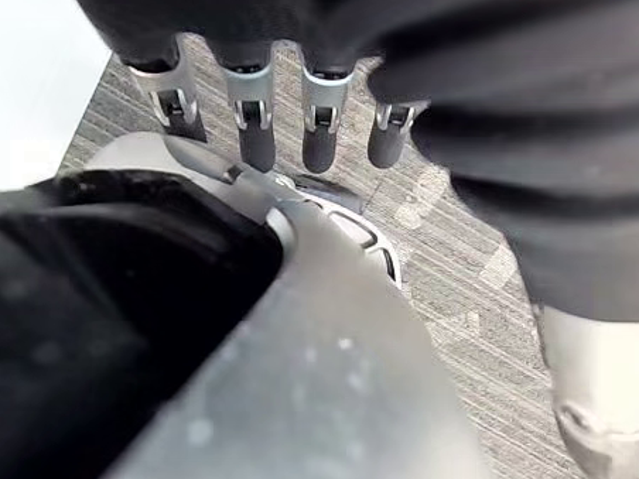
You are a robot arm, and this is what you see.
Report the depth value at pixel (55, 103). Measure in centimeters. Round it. About 54 cm.
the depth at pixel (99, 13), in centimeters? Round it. Estimated at 8 cm.
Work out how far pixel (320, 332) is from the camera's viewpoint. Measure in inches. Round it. Roughly 3 in from the viewpoint.
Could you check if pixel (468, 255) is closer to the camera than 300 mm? Nope.
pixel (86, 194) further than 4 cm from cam Yep.
